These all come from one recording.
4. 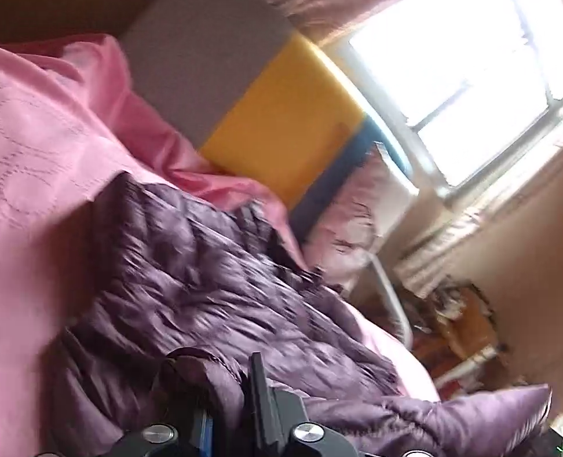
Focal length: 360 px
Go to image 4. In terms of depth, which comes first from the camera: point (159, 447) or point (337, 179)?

point (159, 447)

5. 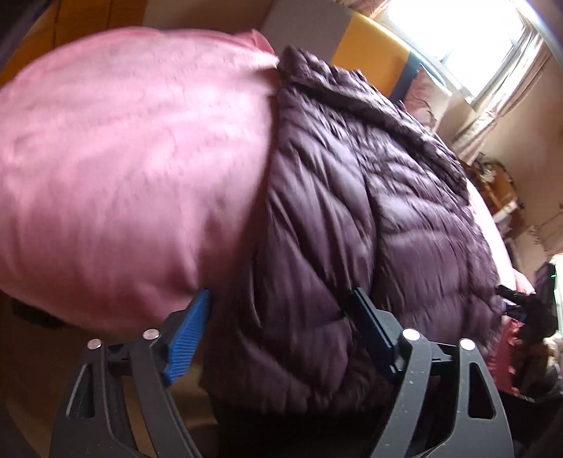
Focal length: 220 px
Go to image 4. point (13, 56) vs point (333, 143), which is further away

point (333, 143)

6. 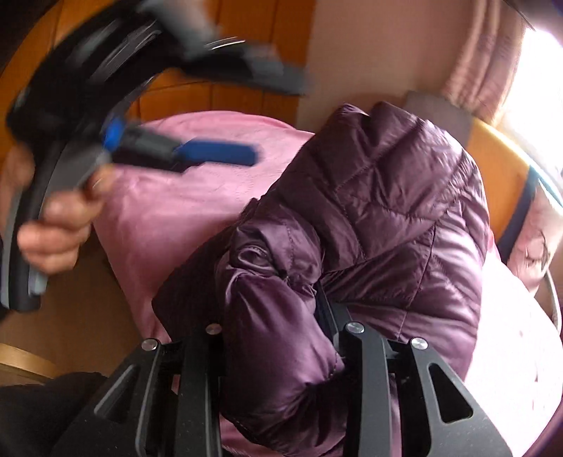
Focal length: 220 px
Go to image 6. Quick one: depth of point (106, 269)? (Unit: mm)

about 958 millimeters

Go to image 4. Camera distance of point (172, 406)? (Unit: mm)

about 84 millimeters

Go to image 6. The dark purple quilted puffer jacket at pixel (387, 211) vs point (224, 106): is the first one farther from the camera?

nope

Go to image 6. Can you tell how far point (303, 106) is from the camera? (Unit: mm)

about 1323 millimeters

